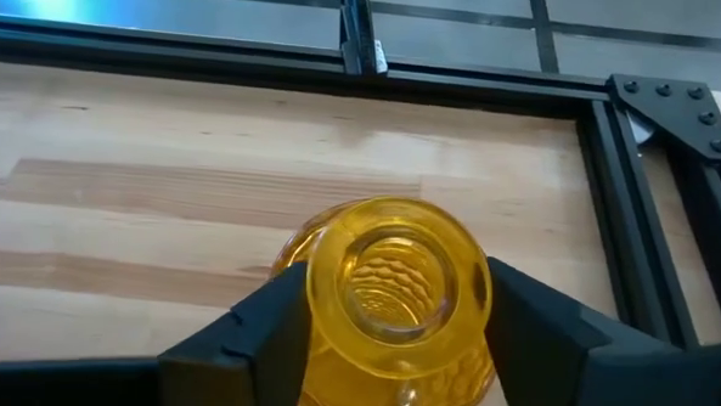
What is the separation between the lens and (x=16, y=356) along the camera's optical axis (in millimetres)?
171

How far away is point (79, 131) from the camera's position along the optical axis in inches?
9.22

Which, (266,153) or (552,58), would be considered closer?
(266,153)

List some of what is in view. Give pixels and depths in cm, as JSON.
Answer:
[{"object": "amber vase", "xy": [394, 343], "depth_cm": 9.3}]

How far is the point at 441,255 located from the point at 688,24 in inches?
92.25

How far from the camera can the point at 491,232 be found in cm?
21.4

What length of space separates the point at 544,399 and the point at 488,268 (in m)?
0.034

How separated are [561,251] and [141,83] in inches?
10.79

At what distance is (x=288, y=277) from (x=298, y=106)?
0.595 feet

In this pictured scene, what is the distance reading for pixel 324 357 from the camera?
10.7 centimetres

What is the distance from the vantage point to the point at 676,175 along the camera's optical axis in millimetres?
226

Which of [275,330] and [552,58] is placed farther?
[552,58]

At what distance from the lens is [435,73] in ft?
0.822

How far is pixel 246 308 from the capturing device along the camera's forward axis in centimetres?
7.4

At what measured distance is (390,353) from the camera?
0.299ft

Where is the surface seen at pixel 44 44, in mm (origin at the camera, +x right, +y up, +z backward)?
(-198, 99, -245)

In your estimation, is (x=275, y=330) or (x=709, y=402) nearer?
(x=709, y=402)

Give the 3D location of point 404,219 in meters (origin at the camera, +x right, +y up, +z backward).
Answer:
(0.012, -0.004, -0.106)
